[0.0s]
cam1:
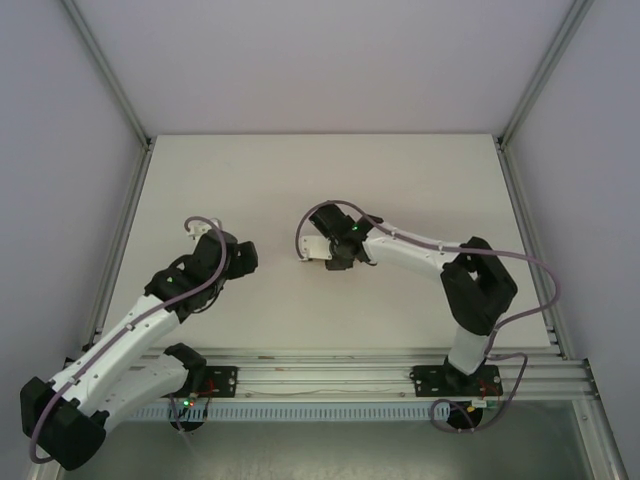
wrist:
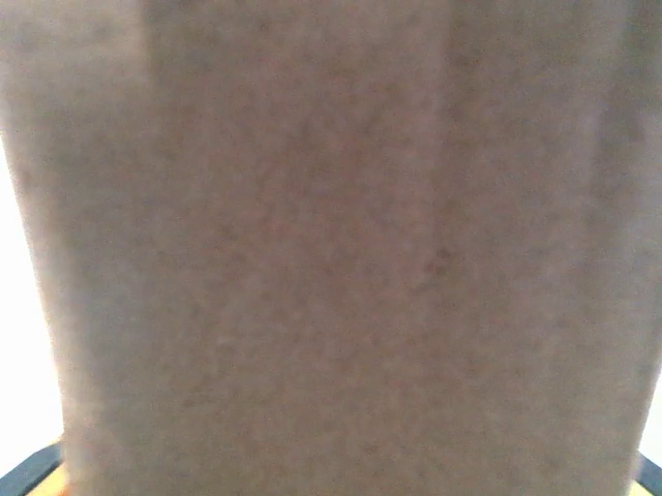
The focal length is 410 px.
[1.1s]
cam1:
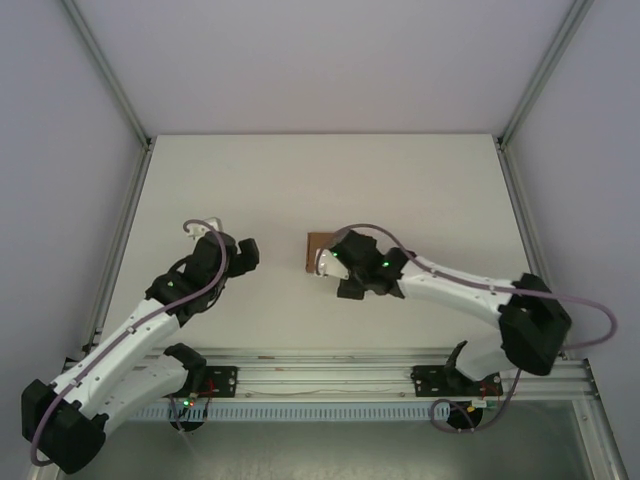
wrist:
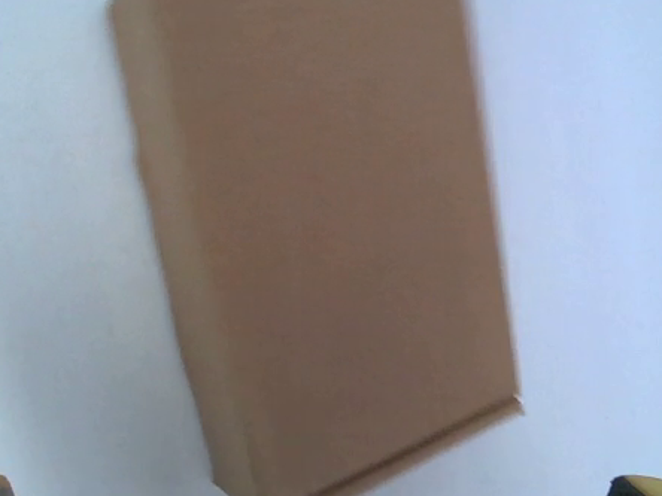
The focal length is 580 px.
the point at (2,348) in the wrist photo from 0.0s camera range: 0.121 metres.
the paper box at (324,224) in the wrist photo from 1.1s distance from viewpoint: 0.160 metres.
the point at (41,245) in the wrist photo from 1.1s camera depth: 0.161 metres.
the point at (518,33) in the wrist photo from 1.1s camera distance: 0.262 metres.
